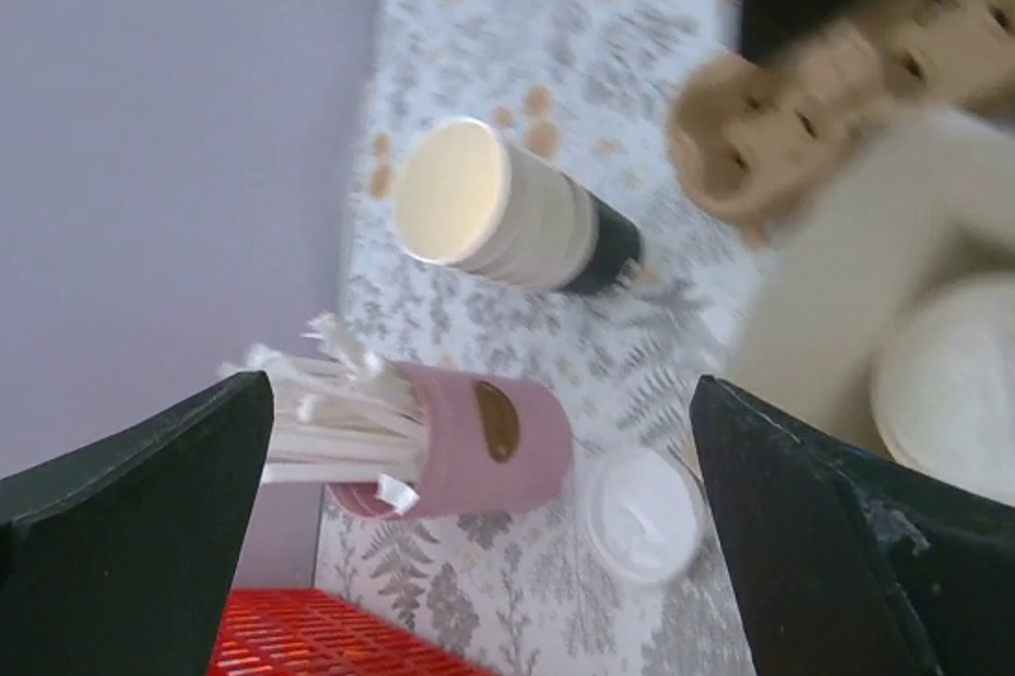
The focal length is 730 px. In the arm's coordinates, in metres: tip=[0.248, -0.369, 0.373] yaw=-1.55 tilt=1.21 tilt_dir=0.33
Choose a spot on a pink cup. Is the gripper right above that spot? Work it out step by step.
Pink cup: at (510, 469)
Where the gripper would land: (877, 440)
Offset right in the picture ≈ -0.215 m
Offset up in the picture ≈ -0.017 m
Picture right, in the arm's axes = (cos(yaw), sin(yaw)) = (cos(-1.55), sin(-1.55)) = (0.021, -1.000)
Picture up, in the arm's axes = (-sin(yaw), cos(yaw)) = (1.000, 0.021)
Move = offset right * picture right + offset up * picture up = -0.215 * (0.021, -1.000) + (-0.017) * (1.000, 0.021) = (-0.022, 0.215) m
Goal = tip + move = (0.248, -0.369) + (-0.022, 0.215) = (0.226, -0.154) m
Distance to move = sqrt((-0.022)^2 + 0.215^2) = 0.216 m
Lined up (within 0.02 m)? 0.216 >= 0.02, so no
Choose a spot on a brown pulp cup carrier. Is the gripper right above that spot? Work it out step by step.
Brown pulp cup carrier: at (971, 34)
Where the gripper would land: (877, 440)
Offset right in the picture ≈ 0.078 m
Offset up in the picture ≈ 0.218 m
Picture right, in the arm's axes = (cos(yaw), sin(yaw)) = (cos(-1.55), sin(-1.55)) = (0.021, -1.000)
Picture up, in the arm's axes = (-sin(yaw), cos(yaw)) = (1.000, 0.021)
Move = offset right * picture right + offset up * picture up = 0.078 * (0.021, -1.000) + 0.218 * (1.000, 0.021) = (0.220, -0.073) m
Goal = tip + move = (0.248, -0.369) + (0.220, -0.073) = (0.468, -0.442) m
Distance to move = sqrt(0.220^2 + (-0.073)^2) = 0.232 m
Lined up (within 0.02 m)? 0.232 >= 0.02, so no
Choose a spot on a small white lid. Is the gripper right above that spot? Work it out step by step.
Small white lid: at (641, 506)
Where the gripper would land: (877, 440)
Offset right in the picture ≈ -0.150 m
Offset up in the picture ≈ -0.041 m
Picture right, in the arm's axes = (cos(yaw), sin(yaw)) = (cos(-1.55), sin(-1.55)) = (0.021, -1.000)
Picture up, in the arm's axes = (-sin(yaw), cos(yaw)) = (1.000, 0.021)
Move = offset right * picture right + offset up * picture up = -0.150 * (0.021, -1.000) + (-0.041) * (1.000, 0.021) = (-0.044, 0.149) m
Goal = tip + move = (0.248, -0.369) + (-0.044, 0.149) = (0.204, -0.220) m
Distance to move = sqrt((-0.044)^2 + 0.149^2) = 0.155 m
Lined up (within 0.02 m)? 0.155 >= 0.02, so no
